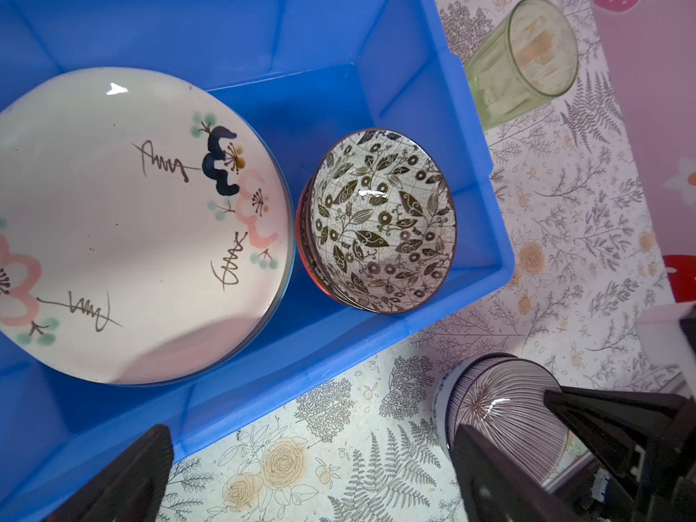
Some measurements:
- How far is the spot at 384,424 from me, looking through this camera?
- approx. 29.7 centimeters
- 60 centimeters: is the spot at 342,34 farther than that from the camera?
- nope
- Where along the depth axis is the spot at 269,201, counting from the camera?
- approx. 22.2 centimeters
- Find the real distance, not the image one, between the spot at 335,174 and the spot at 119,119.
- approx. 15.5 centimeters
- How far does the camera sit from the spot at 335,174?
- approx. 22.2 centimeters
- Does the gap between the lens and the spot at 119,119 exceed 30 centimeters?
- nope
- How far is the spot at 51,36 from where the picture was taken?
- approx. 15.3 centimeters
